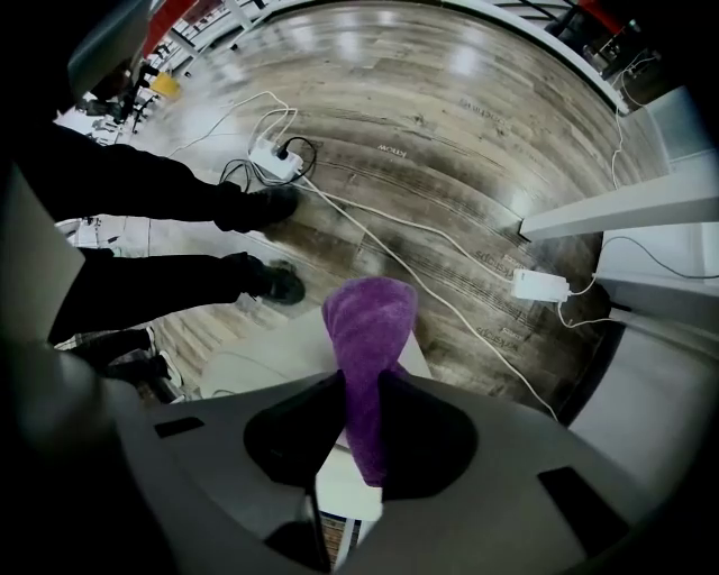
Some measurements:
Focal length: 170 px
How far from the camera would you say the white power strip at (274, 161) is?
Around 0.440 meters.
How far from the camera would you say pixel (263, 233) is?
Around 0.512 meters.
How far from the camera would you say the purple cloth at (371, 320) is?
Around 0.104 meters.
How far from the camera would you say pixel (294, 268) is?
Around 0.509 meters.
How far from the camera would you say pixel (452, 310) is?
Around 0.452 meters.
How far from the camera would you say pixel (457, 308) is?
Around 0.449 meters.
